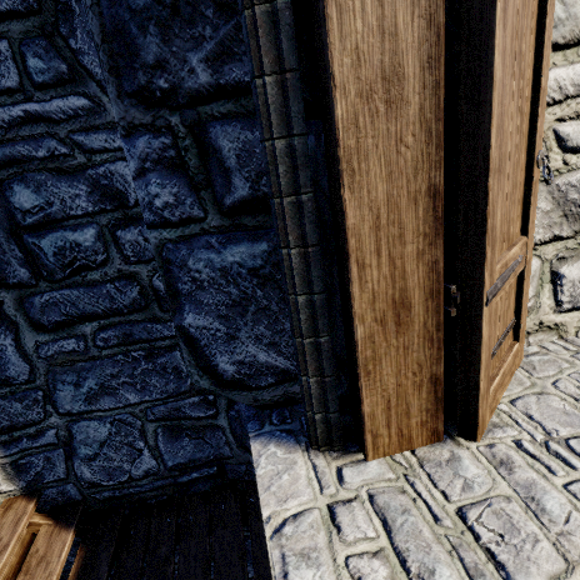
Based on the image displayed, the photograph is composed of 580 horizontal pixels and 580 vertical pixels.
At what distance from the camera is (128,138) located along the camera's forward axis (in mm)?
1737

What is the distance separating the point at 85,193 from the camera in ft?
10.3

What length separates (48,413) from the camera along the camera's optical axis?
11.6ft

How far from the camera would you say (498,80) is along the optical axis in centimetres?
128

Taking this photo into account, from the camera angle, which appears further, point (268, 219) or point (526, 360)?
point (526, 360)

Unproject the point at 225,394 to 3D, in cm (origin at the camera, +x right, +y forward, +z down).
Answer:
(-34, 207, 56)

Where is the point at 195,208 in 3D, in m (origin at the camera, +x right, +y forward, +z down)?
(-0.41, 1.78, -0.35)

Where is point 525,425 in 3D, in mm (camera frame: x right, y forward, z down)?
(1044, 1723, 606)

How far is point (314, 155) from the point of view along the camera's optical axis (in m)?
1.44

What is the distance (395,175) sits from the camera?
136cm

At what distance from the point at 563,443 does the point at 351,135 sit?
147 centimetres

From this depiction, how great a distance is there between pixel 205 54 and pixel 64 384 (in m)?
3.06

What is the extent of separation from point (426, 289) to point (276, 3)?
102cm

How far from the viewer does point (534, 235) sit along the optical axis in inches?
84.3

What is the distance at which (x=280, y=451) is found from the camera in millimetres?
1810

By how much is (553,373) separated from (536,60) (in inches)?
57.1

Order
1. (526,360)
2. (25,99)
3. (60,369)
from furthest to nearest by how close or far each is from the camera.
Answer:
1. (60,369)
2. (25,99)
3. (526,360)

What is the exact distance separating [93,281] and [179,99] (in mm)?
2156

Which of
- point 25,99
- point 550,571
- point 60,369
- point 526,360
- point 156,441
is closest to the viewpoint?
point 550,571

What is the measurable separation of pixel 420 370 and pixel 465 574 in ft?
2.30

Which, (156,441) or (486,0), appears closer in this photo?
(486,0)

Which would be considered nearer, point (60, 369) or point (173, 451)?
point (60, 369)

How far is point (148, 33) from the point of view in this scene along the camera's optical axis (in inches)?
62.8
